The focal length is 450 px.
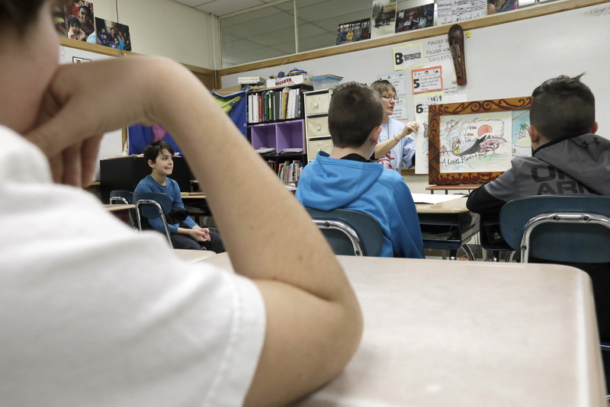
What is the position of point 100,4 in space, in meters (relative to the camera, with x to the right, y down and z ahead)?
(-2.69, -2.62, 5.89)

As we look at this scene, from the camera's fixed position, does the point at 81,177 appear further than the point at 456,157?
No

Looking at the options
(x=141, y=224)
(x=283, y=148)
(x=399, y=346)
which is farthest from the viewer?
(x=283, y=148)

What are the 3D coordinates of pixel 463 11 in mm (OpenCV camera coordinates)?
(1816, -2210, 5152)

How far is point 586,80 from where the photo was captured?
452 cm

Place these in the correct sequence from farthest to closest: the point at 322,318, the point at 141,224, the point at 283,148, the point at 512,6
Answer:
the point at 283,148, the point at 512,6, the point at 141,224, the point at 322,318

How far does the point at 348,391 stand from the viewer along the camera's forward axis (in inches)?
13.0

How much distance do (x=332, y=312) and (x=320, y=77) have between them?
5.76 m

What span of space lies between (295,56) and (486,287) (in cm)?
624

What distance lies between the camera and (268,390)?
30cm

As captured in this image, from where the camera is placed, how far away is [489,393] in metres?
0.31

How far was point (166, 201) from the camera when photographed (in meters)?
3.32

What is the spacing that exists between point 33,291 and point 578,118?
2.03 meters

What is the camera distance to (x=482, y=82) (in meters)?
5.07

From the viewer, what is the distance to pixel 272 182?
38 cm

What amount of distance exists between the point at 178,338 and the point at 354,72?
5949 millimetres

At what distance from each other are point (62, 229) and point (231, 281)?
10 centimetres

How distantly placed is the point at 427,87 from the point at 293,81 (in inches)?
68.3

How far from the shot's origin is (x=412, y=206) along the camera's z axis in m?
1.69

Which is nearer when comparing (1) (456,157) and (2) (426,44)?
(1) (456,157)

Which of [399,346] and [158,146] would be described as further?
[158,146]

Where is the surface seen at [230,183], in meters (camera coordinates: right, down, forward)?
(-0.06, -0.02, 0.37)

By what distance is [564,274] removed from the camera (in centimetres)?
61
